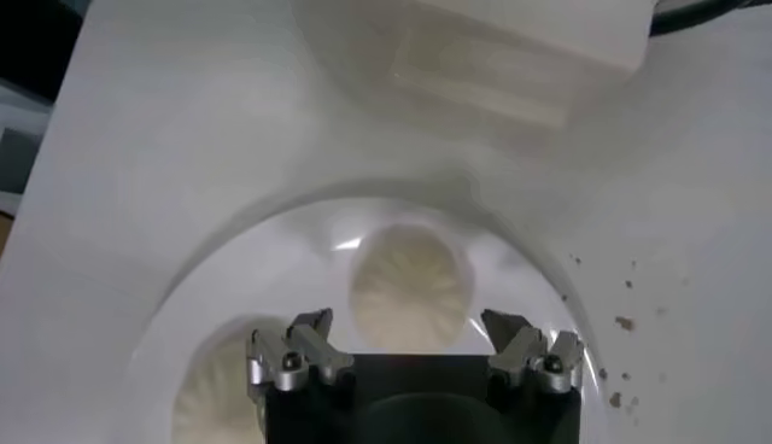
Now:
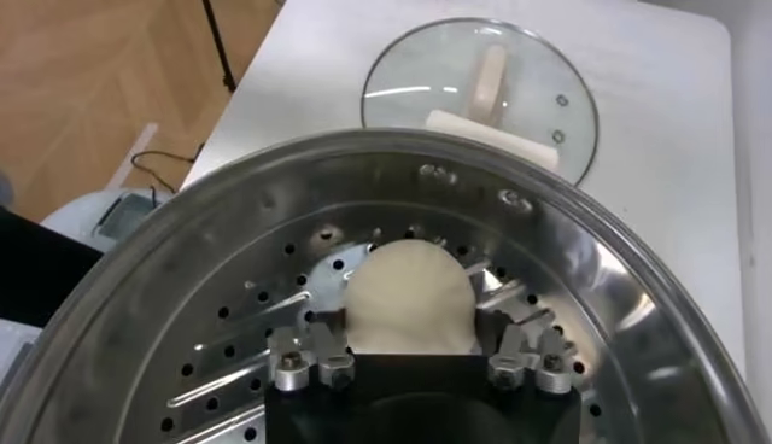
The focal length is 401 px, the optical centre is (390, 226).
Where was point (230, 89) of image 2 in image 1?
out of view
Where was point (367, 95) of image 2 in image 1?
out of view
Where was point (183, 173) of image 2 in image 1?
out of view
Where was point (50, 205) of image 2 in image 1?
out of view
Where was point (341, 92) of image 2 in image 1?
out of view
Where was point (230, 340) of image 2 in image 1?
out of view
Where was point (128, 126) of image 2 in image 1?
out of view
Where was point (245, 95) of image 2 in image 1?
out of view
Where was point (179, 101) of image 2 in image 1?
out of view
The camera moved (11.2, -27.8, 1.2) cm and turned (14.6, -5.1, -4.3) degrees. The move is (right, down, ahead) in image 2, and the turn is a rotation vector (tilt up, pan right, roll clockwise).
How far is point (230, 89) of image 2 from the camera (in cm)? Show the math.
In image 1: out of view, so can't triangulate
Estimated depth ≈ 139.0 cm
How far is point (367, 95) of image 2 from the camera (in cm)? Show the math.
In image 1: out of view, so can't triangulate
Estimated depth ≈ 47.7 cm
